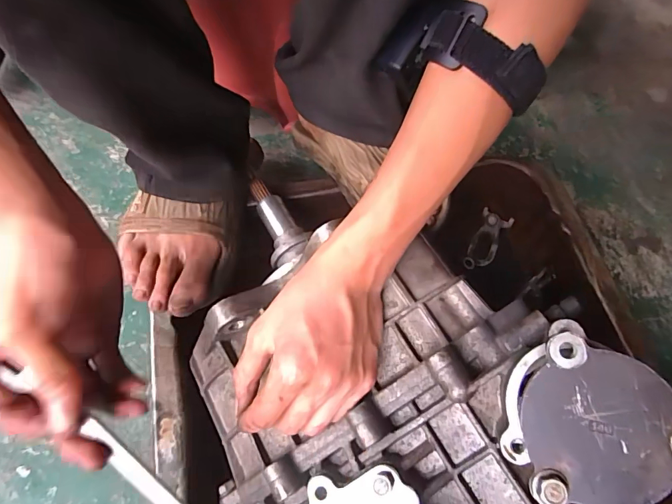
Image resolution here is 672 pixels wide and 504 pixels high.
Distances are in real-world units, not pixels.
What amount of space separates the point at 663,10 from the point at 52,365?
101.3 cm

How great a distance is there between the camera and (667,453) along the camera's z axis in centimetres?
18.8

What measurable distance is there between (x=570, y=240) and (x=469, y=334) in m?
0.219

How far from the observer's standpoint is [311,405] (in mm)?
253

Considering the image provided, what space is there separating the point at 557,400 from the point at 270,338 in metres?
0.167

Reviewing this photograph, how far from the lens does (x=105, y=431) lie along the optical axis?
25.6 centimetres

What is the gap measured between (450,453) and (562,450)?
0.085m

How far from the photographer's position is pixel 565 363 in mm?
207

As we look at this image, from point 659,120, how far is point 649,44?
6.91 inches

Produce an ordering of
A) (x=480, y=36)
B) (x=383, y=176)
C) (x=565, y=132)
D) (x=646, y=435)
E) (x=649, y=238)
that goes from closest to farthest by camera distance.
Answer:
(x=646, y=435) → (x=480, y=36) → (x=383, y=176) → (x=649, y=238) → (x=565, y=132)

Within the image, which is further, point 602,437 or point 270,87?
point 270,87

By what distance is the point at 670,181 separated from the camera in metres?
0.541

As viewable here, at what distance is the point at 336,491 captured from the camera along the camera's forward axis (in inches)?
10.49

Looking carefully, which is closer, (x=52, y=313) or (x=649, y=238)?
(x=52, y=313)

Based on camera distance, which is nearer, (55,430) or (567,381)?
(567,381)

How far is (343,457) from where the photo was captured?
29.1 centimetres

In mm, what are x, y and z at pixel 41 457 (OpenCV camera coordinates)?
(-285, 201, 434)

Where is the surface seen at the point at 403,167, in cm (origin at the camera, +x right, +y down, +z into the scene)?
(4.2, -5.1, 24.9)

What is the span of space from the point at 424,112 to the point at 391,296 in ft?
0.423

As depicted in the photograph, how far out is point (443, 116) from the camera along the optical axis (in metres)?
0.239

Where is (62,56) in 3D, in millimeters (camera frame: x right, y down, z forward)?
(-131, -95, 215)

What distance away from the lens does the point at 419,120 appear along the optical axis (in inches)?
9.70

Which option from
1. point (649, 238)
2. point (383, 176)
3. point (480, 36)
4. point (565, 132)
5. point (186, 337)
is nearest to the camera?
point (480, 36)
